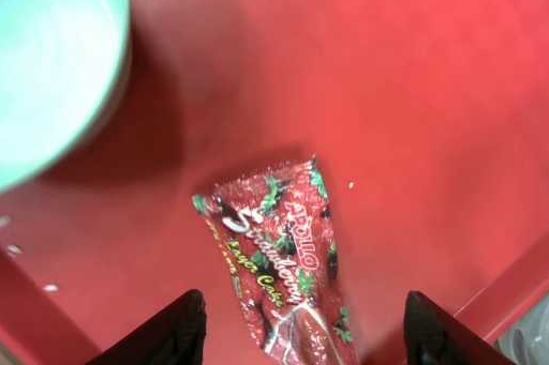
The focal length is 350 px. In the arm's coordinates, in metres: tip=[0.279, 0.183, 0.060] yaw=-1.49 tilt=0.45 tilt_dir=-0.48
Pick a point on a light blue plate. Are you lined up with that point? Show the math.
Light blue plate: pixel (46, 34)
Spot straight below the gripper: (271, 253)
Gap right in the picture ≈ -0.089 m
Gap up in the picture ≈ 0.089 m
Picture right, in the arm's axes = (cos(yaw), sin(yaw)) = (cos(-1.49), sin(-1.49)) = (0.081, -0.997)
Picture up, in the arm's axes = (-sin(yaw), cos(yaw)) = (0.997, 0.081)
Move = gap right * picture right + gap up * picture up = -0.089 * (0.081, -0.997) + 0.089 * (0.997, 0.081) = (0.082, 0.096) m
Goal = tip + move = (0.279, 0.183) + (0.082, 0.096) = (0.361, 0.279) m
Distance to move = sqrt(0.082^2 + 0.096^2) = 0.126 m
Lined up (within 0.02 m)? 0.126 >= 0.02, so no
